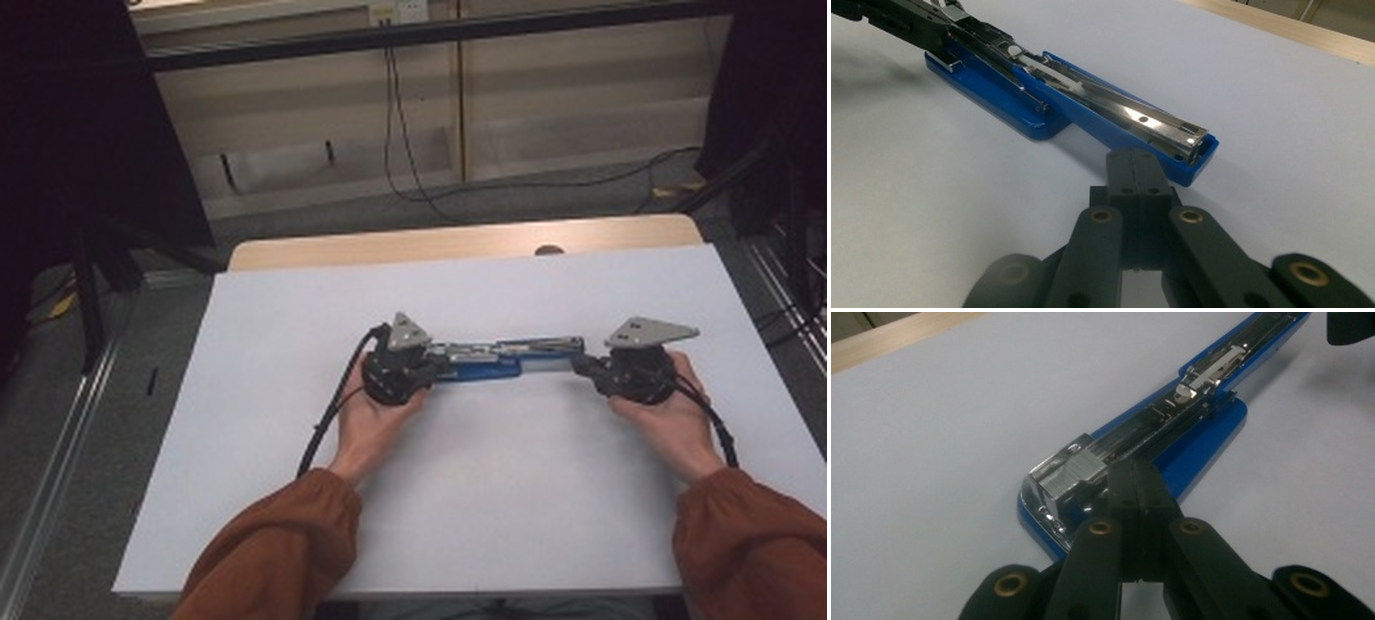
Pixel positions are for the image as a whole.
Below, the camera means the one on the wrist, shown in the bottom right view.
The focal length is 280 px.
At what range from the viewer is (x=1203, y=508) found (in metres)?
0.13

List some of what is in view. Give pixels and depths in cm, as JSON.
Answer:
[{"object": "spring pusher", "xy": [1208, 372], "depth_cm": 14.3}]

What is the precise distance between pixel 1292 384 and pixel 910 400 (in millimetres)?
254

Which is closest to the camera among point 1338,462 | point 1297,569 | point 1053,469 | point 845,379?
point 1297,569

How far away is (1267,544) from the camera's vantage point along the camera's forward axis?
122mm

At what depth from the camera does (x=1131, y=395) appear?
18.0 cm

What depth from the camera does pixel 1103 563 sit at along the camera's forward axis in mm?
59

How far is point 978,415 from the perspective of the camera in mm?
172

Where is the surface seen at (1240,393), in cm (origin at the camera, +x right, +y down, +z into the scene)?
(9.0, -4.7, 18.0)

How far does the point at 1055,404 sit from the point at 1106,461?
0.10m

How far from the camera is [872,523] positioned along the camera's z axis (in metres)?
0.13

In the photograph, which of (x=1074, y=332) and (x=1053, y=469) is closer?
(x=1053, y=469)

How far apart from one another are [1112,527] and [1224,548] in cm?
2.7

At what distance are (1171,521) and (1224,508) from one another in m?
0.07

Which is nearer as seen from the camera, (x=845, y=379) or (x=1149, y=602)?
(x=1149, y=602)

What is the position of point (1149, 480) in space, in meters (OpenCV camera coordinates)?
(0.014, 0.004, 0.087)

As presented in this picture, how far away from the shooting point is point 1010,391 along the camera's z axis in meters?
0.18

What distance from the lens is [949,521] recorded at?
5.13 inches
